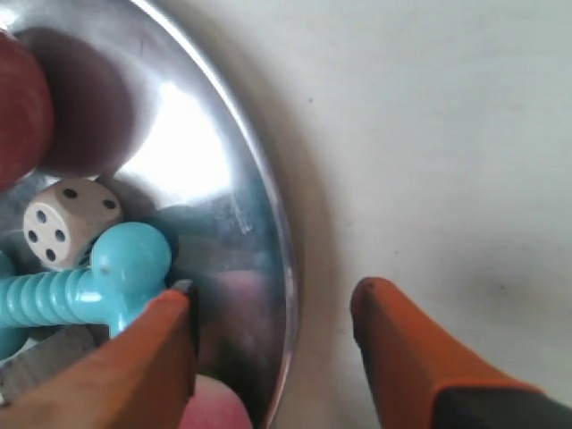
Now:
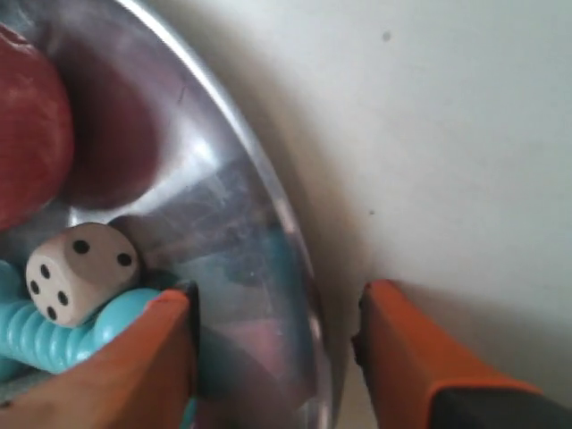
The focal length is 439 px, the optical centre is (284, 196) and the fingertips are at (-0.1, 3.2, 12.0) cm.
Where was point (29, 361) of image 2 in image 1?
[31, 320]
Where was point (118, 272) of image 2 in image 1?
[105, 213]
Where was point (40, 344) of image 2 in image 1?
[41, 298]
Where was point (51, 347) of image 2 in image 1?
[51, 298]
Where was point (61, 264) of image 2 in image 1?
[55, 206]
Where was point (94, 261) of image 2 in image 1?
[83, 204]
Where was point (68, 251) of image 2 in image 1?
[60, 196]
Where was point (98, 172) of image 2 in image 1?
[75, 139]
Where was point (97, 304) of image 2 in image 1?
[91, 237]
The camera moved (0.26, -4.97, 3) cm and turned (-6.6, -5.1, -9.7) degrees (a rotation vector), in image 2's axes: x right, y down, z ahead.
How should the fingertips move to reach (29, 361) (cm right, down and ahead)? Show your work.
Same point in image 1: (31, 320)
Lens distortion: small
Corrected for the turn = (31, 320) rotated by (6.6, 5.1, 9.7) degrees = (73, 225)
Shift in y = 225 − 361 = -136 px
Pixels from centre = 225 − 196 = 29 px
Depth = (focal length × move down − pixels from centre × move ahead) ÷ shift = (439 × (-4.97) − 29 × 3) ÷ (-136) = (-2181.83 − 87) ÷ (-136) = -2268.83 ÷ (-136) = 16.7 cm
Right of the camera = (x − centre x) × depth ÷ focal length = (29 − 284) × 16.7 ÷ 439 = -9.7 cm
Down from the camera = (y − centre y) × depth ÷ focal length = (361 − 196) × 16.7 ÷ 439 = 6.3 cm
From the fingertips = (right, down, depth) − fingertips = (-9.7, 6.3, 16.7) − (-0.1, 3.2, 12.0) = (-9.6, 3.1, 4.7) cm
Would closing now pinch that exact spot? no
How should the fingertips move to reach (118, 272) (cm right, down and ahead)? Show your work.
Same point in image 1: (105, 213)
Lens distortion: small
Corrected for the turn = (105, 213) rotated by (6.6, 5.1, 9.7) degrees = (152, 136)
Shift in y = 136 − 272 = -136 px
Pixels from centre = 136 − 196 = -60 px
Depth = (focal length × move down − pixels from centre × move ahead) ÷ shift = (439 × (-4.97) − (-60) × 3) ÷ (-136) = (-2181.83 − (-180)) ÷ (-136) = -2001.83 ÷ (-136) = 14.7 cm
Right of the camera = (x − centre x) × depth ÷ focal length = (118 − 284) × 14.7 ÷ 439 = -5.6 cm
Down from the camera = (y − centre y) × depth ÷ focal length = (272 − 196) × 14.7 ÷ 439 = 2.5 cm
From the fingertips = (right, down, depth) − fingertips = (-5.6, 2.5, 14.7) − (-0.1, 3.2, 12.0) = (-5.5, -0.7, 2.7) cm
Would closing now pinch that exact spot? no
